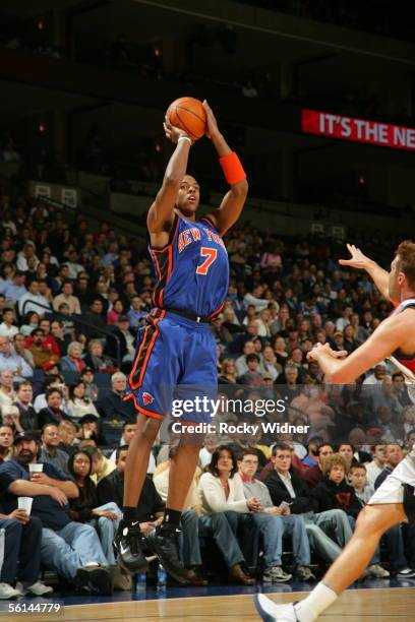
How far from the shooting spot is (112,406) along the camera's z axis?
12.5 m

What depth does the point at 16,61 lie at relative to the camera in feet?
65.1

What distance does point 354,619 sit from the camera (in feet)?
22.6

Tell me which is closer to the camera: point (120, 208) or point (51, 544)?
point (51, 544)

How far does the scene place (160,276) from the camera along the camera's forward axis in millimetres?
6297

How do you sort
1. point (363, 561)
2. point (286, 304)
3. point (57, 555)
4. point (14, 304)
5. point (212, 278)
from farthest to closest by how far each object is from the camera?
point (286, 304) > point (14, 304) > point (57, 555) > point (212, 278) > point (363, 561)

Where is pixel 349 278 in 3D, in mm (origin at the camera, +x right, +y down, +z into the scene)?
(2963, -669, 21609)

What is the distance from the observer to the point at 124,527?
6078 millimetres

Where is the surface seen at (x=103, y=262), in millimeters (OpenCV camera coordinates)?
(-1781, -825, 17672)

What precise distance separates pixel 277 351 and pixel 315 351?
982 cm

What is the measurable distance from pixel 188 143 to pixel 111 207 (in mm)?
17858

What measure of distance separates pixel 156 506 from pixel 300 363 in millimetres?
5926

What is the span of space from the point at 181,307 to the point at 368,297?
1466 centimetres

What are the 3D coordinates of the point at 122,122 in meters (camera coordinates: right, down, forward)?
(-2.18, -4.83, 26.50)

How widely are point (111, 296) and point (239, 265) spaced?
15.6 ft

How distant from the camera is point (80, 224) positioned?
1872 centimetres

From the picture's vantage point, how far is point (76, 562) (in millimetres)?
8844

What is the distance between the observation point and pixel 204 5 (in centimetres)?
2425

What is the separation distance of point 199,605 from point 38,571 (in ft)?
5.00

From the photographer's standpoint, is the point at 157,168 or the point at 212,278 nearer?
the point at 212,278

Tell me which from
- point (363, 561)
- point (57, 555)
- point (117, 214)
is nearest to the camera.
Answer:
point (363, 561)

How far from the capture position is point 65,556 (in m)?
8.81

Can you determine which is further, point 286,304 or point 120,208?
point 120,208
